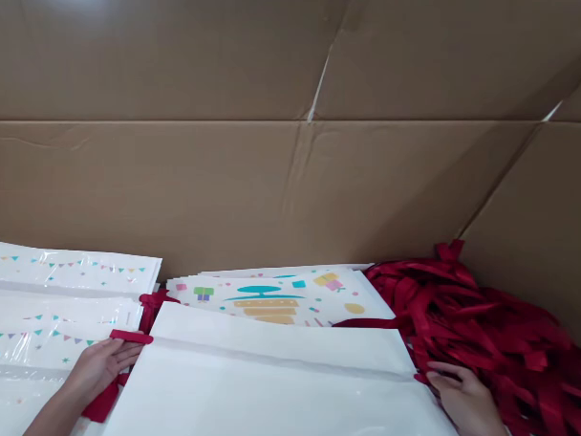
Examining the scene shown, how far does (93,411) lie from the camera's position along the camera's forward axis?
27.7cm

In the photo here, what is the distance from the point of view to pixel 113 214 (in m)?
0.543

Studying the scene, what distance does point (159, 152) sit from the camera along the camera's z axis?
0.513 m

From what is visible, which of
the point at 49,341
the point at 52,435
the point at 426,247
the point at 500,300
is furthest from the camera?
the point at 426,247

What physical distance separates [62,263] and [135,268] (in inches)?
5.84

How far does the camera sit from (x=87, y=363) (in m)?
0.291

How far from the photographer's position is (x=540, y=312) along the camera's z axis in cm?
56.3

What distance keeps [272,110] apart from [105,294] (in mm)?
485

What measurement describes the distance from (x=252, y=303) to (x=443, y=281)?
0.366 metres

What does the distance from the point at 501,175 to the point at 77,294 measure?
78.5 centimetres

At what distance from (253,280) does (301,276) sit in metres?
0.109

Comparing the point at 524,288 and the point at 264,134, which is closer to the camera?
the point at 264,134

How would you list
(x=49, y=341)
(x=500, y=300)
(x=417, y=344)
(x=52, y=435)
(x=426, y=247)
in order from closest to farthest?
(x=52, y=435), (x=49, y=341), (x=417, y=344), (x=500, y=300), (x=426, y=247)

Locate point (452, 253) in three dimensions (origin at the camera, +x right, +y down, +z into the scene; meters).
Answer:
(0.321, 0.110, 0.756)

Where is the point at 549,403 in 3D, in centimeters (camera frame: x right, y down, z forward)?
(32.1, 31.9, 44.3)

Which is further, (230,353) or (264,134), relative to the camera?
(264,134)

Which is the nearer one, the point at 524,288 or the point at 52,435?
the point at 52,435

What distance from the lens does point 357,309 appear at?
23.92 inches

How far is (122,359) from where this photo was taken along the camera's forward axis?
347 mm

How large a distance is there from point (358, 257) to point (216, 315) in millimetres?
390

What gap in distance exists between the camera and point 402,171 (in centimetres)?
63.4

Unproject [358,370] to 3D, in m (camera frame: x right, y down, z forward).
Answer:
(0.101, 0.290, 0.432)

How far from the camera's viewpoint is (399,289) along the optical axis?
0.592 m
